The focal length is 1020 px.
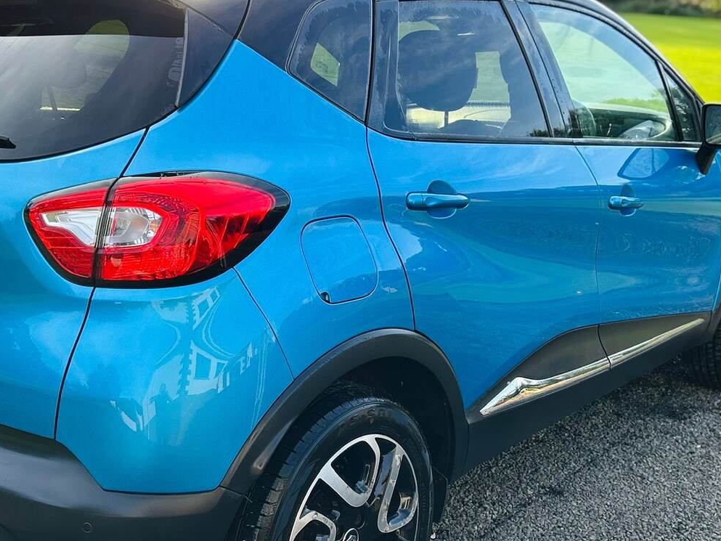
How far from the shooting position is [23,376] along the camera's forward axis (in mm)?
2143

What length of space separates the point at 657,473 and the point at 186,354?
2521 millimetres

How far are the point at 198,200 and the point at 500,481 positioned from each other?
2.13m

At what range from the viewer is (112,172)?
7.08 feet

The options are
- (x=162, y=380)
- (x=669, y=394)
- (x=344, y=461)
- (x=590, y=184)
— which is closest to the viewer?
(x=162, y=380)

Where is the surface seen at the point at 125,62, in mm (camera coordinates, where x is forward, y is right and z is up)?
(2337, -543, 478)

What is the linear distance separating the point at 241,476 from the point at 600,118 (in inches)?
78.9

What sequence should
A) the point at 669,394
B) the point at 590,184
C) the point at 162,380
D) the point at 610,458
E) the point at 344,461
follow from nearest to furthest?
the point at 162,380 < the point at 344,461 < the point at 590,184 < the point at 610,458 < the point at 669,394

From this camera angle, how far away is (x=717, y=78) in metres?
24.8

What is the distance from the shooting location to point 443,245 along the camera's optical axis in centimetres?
274

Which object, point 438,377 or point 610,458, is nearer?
point 438,377

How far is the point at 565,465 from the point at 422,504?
1.40 m

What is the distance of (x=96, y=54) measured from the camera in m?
2.38

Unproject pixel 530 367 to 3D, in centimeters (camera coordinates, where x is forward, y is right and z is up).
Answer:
(319, 53, -30)

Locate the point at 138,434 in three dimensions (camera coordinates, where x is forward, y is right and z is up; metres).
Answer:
(2.10, -0.46, -0.34)

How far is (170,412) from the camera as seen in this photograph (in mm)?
2107

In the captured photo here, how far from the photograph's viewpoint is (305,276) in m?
2.32

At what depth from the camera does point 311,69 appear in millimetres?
2555

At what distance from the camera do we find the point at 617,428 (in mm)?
4451

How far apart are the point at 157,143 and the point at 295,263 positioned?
405 millimetres

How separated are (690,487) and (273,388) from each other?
228cm

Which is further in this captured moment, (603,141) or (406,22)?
(603,141)

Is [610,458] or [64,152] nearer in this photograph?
[64,152]
